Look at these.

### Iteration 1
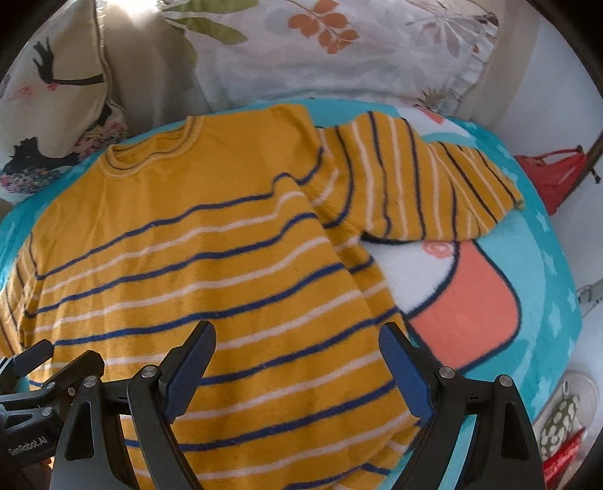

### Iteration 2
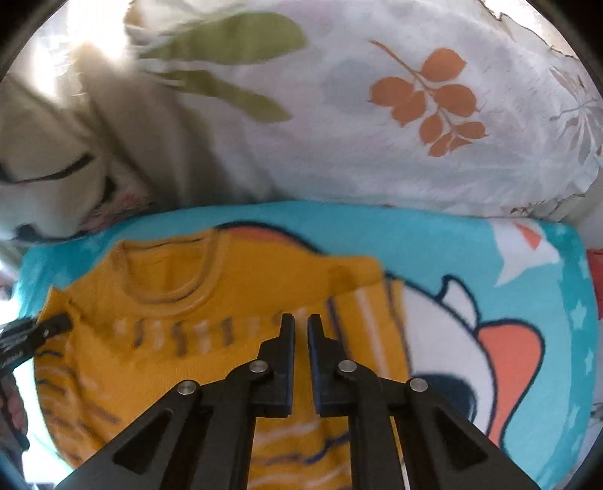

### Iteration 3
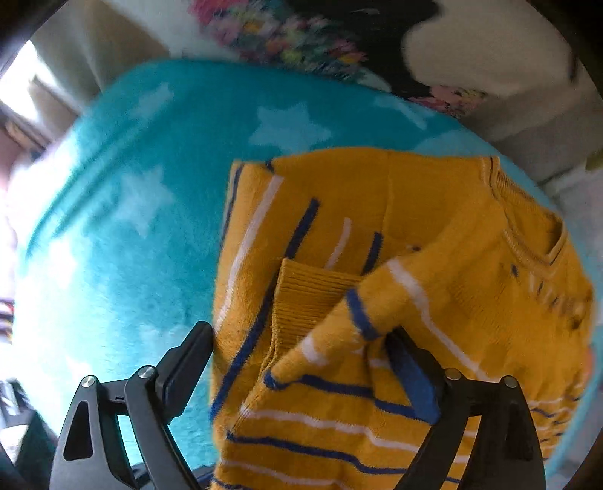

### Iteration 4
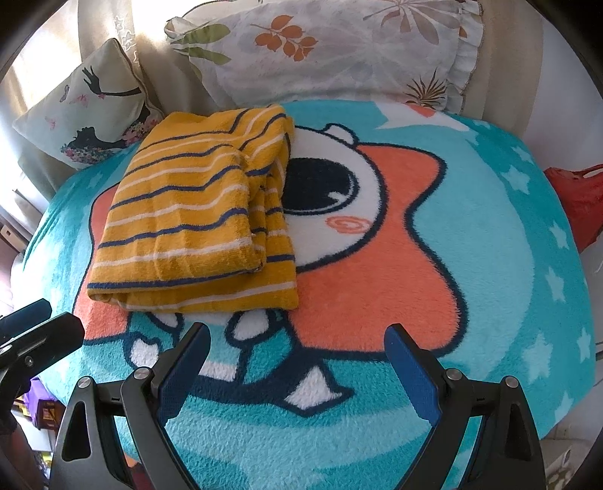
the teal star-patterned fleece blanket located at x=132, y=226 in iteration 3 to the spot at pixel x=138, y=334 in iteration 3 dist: 65 mm.
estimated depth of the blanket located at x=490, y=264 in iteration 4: 154 mm.
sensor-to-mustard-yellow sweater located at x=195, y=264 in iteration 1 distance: 145 mm.
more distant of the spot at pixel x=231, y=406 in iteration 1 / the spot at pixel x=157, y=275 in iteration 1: The spot at pixel x=157, y=275 in iteration 1.
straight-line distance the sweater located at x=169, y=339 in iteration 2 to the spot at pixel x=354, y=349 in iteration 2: 127 mm.
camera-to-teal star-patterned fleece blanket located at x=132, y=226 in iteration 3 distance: 114 mm.
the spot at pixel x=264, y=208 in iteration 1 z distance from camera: 166 mm.
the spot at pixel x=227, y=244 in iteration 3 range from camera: 98 mm.
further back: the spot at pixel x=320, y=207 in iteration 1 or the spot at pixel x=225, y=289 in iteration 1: The spot at pixel x=320, y=207 in iteration 1.
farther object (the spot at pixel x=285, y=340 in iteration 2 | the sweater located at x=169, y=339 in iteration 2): The sweater located at x=169, y=339 in iteration 2.
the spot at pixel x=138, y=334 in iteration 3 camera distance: 105 mm.
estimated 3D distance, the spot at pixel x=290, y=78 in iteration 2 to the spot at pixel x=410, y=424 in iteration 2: 153 mm.
